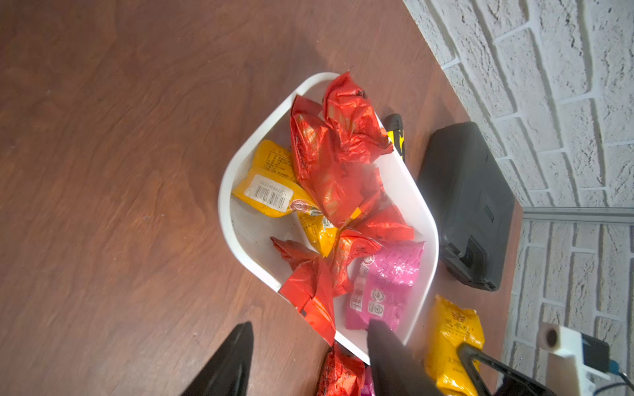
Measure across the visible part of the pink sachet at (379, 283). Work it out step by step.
Actual size: about 6.4 cm
Opposite edges: (355, 275), (411, 293)
Apparent size = sqrt((411 - 355)^2 + (293 - 275)^2) = 59 px
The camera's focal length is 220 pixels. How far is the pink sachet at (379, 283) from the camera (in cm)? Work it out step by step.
Depth = focal length * actual size / apparent size = 220 * 6.4 / 59 = 23.9 cm
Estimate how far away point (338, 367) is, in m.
0.246
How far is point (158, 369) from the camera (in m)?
0.171
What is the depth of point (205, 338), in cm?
18.9
